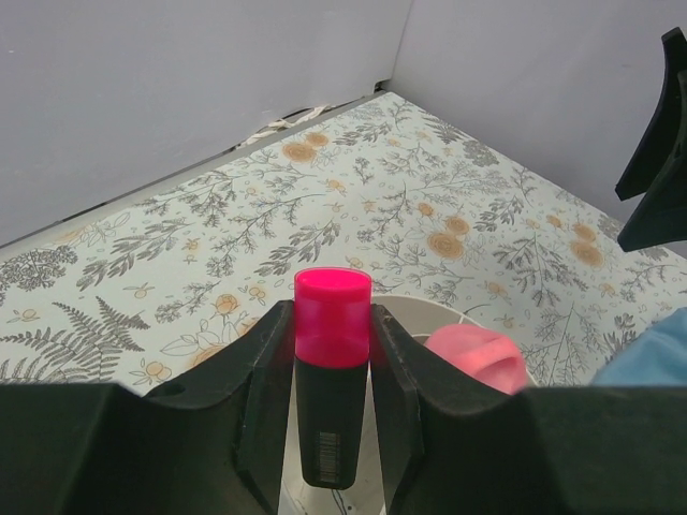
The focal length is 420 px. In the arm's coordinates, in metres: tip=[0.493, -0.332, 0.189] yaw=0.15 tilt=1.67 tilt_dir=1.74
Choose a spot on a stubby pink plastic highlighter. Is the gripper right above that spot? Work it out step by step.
Stubby pink plastic highlighter: pixel (333, 295)
Spot straight below the gripper: (331, 312)
Offset right in the image: about -0.002 m
Offset up in the image: about -0.010 m (measured parallel to the ground, though from here the point appears above the landing spot)
Image right, in the arm's axes = (cos(yaw), sin(yaw)) = (cos(0.15), sin(0.15)) = (0.989, 0.149)
Image up, in the arm's axes = (-sin(yaw), cos(yaw)) = (-0.149, 0.989)
Move = offset right * image right + offset up * image up = -0.002 * (0.989, 0.149) + (-0.010) * (-0.149, 0.989) = (0.000, -0.010) m
Target = tip + move = (0.493, -0.332) + (0.000, -0.010) = (0.493, -0.342) m
Length of the move = sqrt(0.000^2 + (-0.010)^2) = 0.010 m
Lined up (within 0.02 m)? 0.010 < 0.02, so yes
